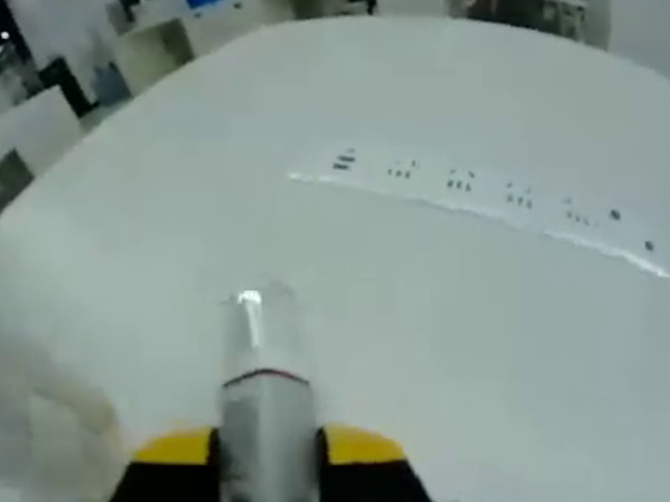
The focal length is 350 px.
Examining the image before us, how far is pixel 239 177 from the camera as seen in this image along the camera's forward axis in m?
0.270

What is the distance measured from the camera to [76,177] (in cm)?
35.8

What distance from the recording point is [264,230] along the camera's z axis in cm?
22.3

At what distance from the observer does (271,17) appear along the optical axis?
2.020m

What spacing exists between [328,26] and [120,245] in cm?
63.0

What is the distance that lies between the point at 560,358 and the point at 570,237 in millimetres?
83

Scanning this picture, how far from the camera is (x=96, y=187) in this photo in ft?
1.049

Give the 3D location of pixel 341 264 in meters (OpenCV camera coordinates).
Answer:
(0.004, 0.007, 0.194)

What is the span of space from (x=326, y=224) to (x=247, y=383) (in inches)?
5.11

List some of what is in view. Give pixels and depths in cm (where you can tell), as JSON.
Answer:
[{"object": "small clear-capped white bottle", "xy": [264, 428]}, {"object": "round white table", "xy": [538, 378], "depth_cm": 13.4}]

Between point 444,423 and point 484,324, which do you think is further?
point 484,324

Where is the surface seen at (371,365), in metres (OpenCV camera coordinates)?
(0.018, 0.051, 0.152)

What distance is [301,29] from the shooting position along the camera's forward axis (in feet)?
2.127

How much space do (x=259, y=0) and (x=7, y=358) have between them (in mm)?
2451

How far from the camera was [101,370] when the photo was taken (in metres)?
0.163

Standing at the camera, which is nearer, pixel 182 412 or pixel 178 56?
pixel 182 412

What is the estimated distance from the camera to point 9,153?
1152mm

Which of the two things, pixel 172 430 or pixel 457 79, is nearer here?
pixel 172 430
